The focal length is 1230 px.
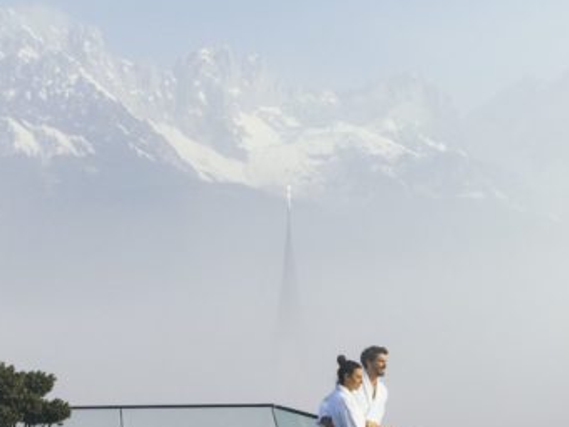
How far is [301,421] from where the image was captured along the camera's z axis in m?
11.7

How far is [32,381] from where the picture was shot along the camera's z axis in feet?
39.2

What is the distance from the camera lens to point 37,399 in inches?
464

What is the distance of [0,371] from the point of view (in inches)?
469

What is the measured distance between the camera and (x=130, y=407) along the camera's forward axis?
541 inches
